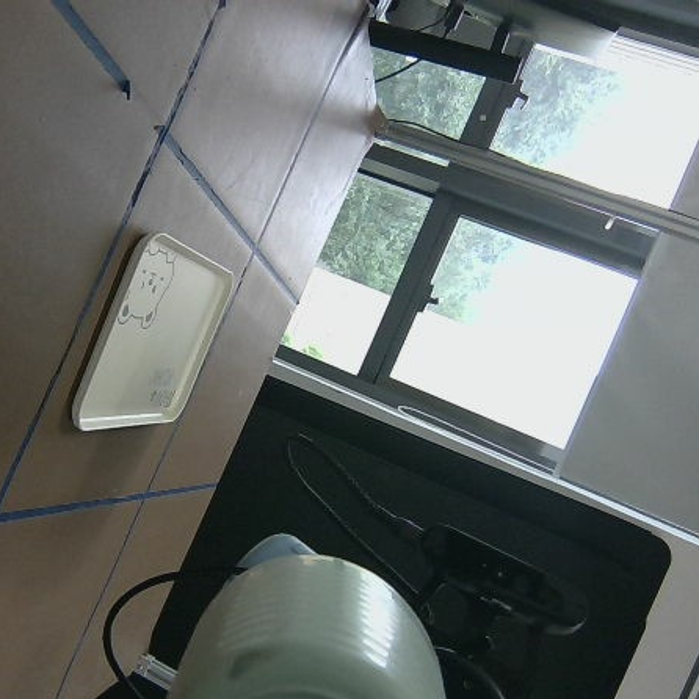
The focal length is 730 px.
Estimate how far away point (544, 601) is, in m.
0.379
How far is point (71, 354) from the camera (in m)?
0.691
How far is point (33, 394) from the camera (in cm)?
65.7
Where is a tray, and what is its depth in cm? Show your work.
Position in the image: (170, 304)
Opposite edges: (119, 426), (192, 250)
Size in pixels = sqrt((192 - 119)^2 + (426 - 250)^2) = 191 px
Actual size: about 22.3 cm
Depth = focal length * actual size / size in pixels = 730 * 22.3 / 191 = 85.2 cm
